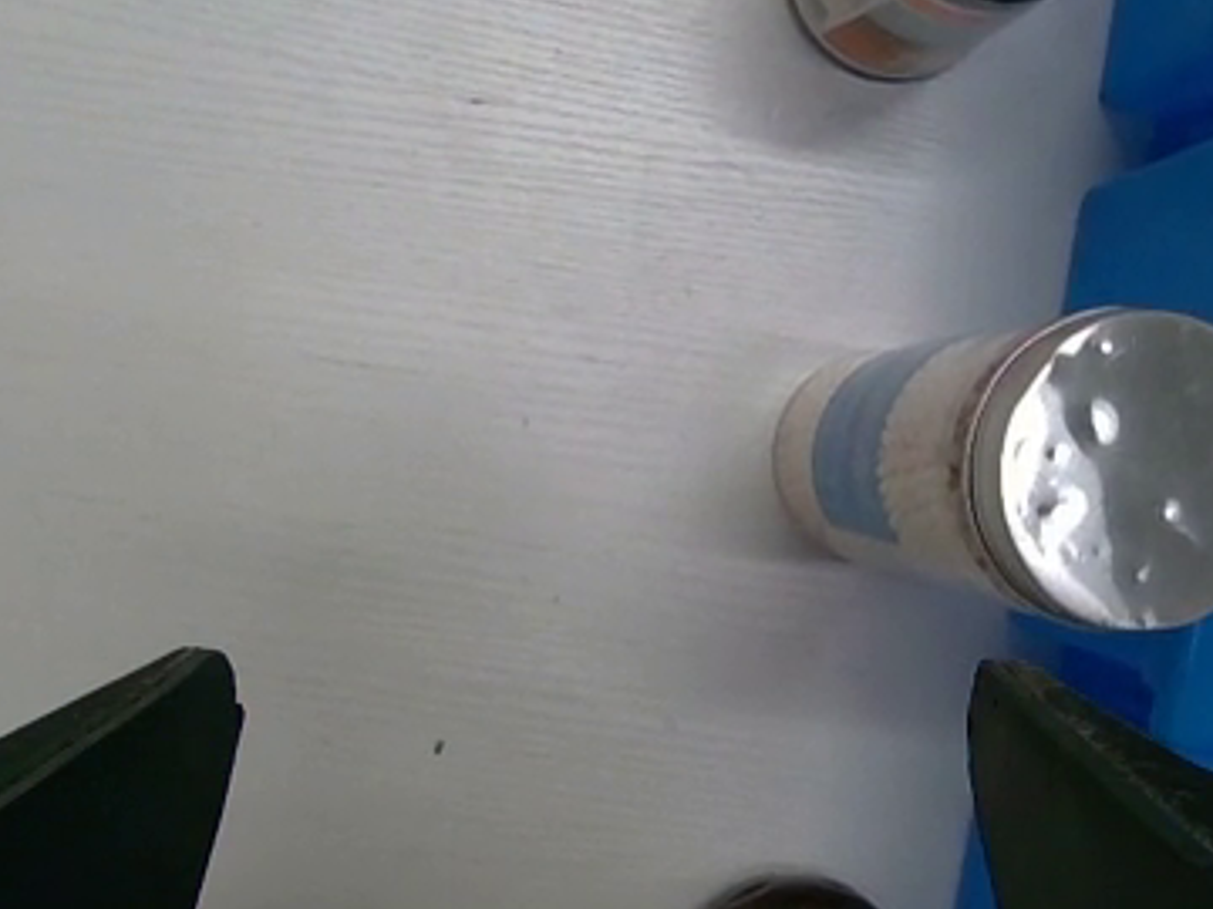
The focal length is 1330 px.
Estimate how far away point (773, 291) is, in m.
0.369
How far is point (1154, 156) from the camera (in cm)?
37.1
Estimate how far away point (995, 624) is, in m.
0.387
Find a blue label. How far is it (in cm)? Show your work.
Position in the image: (850, 432)
Edge pixels: (846, 528), (890, 356)
Apparent span = sqrt((890 - 846)**2 + (528 - 356)**2) = 178 px
Physical span ~ 4.2 cm
Distance = focal length * physical span / apparent span = 1330 * 4.2 / 178 = 31.4 cm
